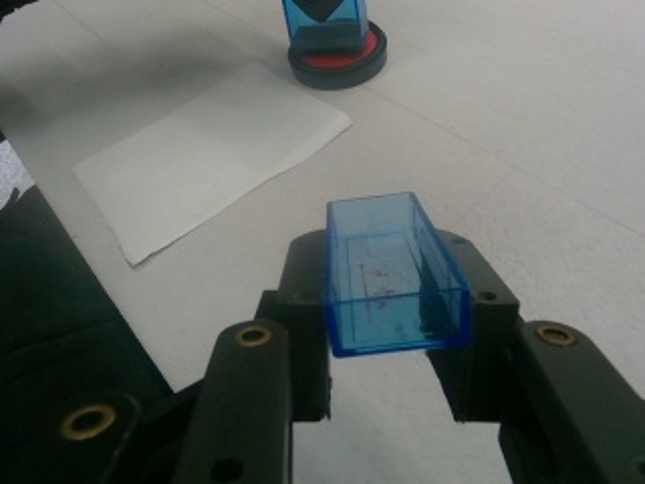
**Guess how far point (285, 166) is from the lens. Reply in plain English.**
I'd say 26.0 centimetres.

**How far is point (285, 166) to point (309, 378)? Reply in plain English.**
I'd say 19.5 centimetres.

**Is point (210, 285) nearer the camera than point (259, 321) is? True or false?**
False.

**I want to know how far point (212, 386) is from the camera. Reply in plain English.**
6.1 centimetres or so.

